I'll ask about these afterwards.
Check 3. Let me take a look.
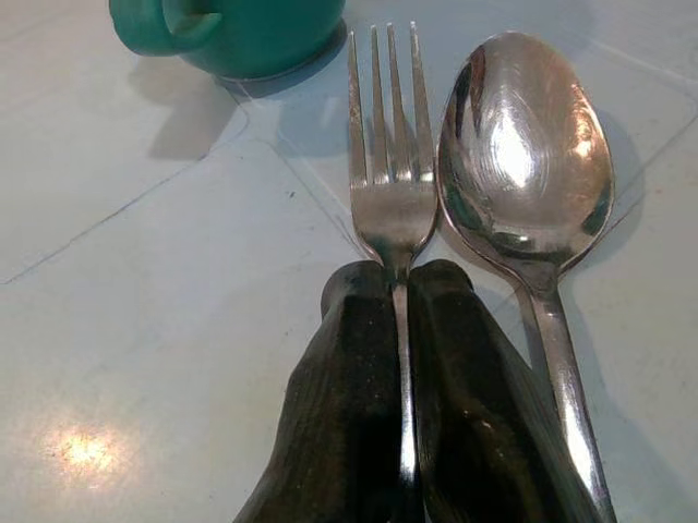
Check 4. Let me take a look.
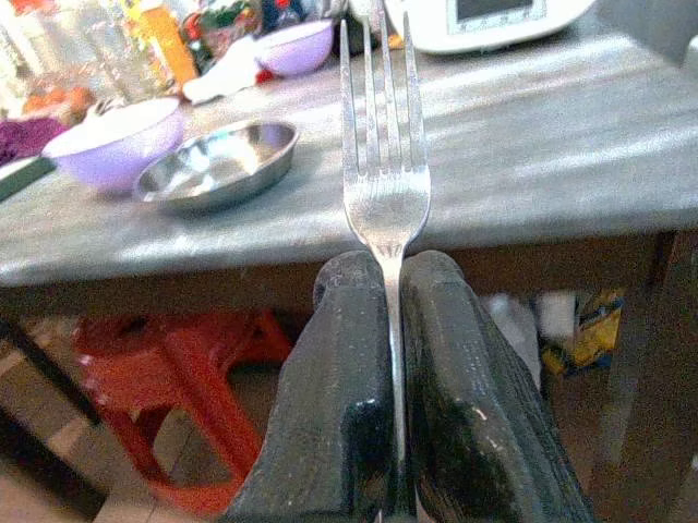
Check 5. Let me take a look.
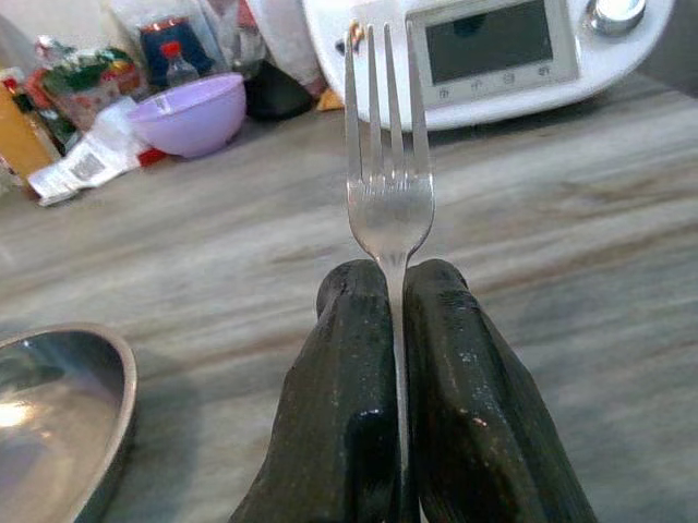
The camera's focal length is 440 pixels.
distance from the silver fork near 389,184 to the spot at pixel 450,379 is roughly 6.9 centimeters
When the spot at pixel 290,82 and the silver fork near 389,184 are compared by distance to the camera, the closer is the silver fork near 389,184.
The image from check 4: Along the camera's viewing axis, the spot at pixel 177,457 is 96.0 centimeters out.
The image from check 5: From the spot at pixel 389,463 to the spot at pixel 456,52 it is 32.5 centimeters.
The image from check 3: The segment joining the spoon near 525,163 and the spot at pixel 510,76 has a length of 2.6 centimeters.
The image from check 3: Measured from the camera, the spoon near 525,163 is 10.8 centimeters away.
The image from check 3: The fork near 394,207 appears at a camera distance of 12.1 centimeters.
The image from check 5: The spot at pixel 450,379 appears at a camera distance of 6.1 centimeters.
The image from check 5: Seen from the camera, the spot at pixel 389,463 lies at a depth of 6.0 centimeters.
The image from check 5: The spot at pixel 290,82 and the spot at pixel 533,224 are 39.0 centimeters apart.
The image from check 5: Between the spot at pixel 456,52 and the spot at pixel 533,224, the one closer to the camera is the spot at pixel 533,224.
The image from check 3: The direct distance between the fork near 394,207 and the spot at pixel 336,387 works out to 6.8 centimeters.
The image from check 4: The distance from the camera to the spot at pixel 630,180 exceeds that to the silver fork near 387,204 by 14.8 centimeters.
